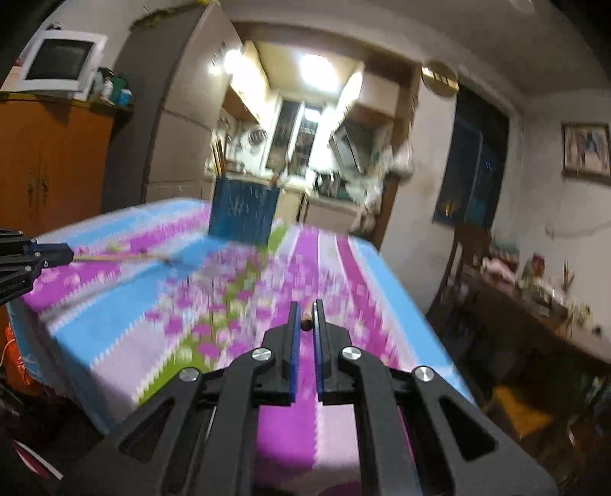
| distance the spot at (280, 366) to the spot at (374, 97) (metres) | 2.12 |
| sensor-to-spot at (408, 136) distance (metres) | 1.45 |
| farthest of the spot at (297, 203) and the spot at (382, 105) | spot at (297, 203) |
| the spot at (212, 77) or the spot at (467, 195) farther away | spot at (467, 195) |
| depth at the spot at (280, 366) (metres) | 0.08 |
| camera depth of the spot at (374, 97) (metres) | 1.61 |
| 3D dist the spot at (467, 195) to the spot at (297, 203) (metres) | 2.23 |
